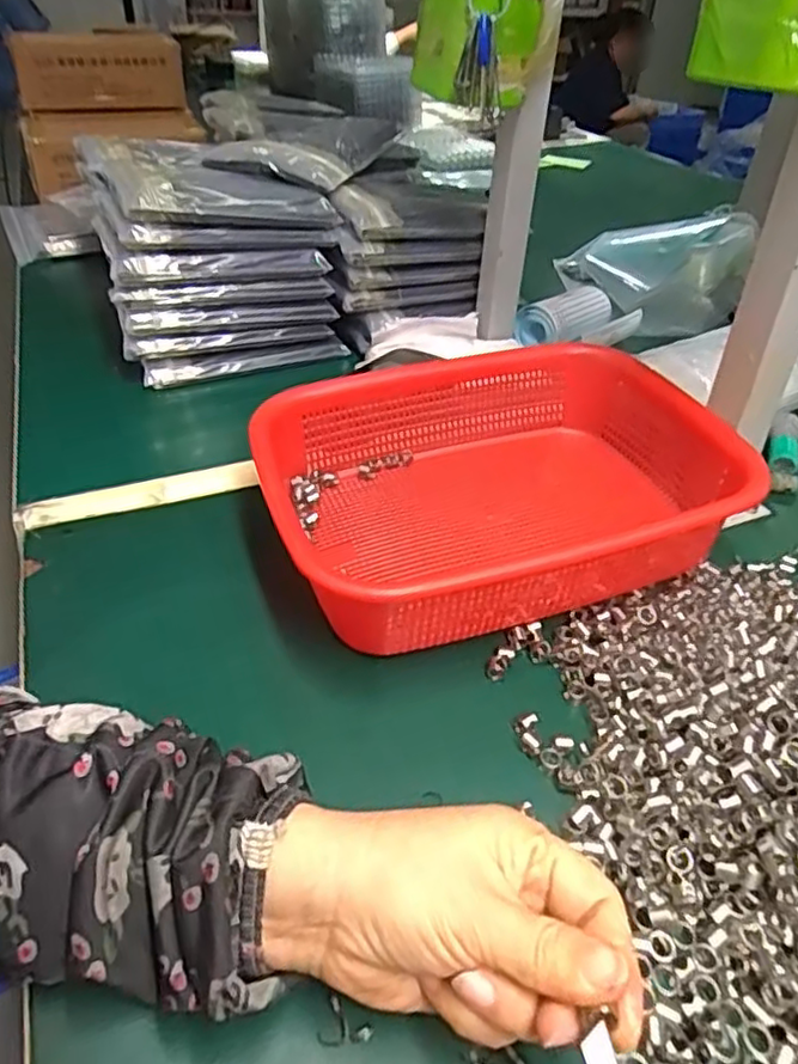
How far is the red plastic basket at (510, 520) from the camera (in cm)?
46.7
